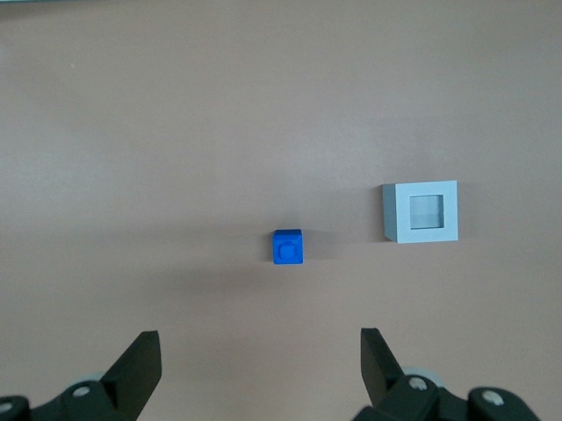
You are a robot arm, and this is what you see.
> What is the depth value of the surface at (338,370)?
~23.8 inches.
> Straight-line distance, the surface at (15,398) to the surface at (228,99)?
~20.8 inches.
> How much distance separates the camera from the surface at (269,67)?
~22.4 inches.
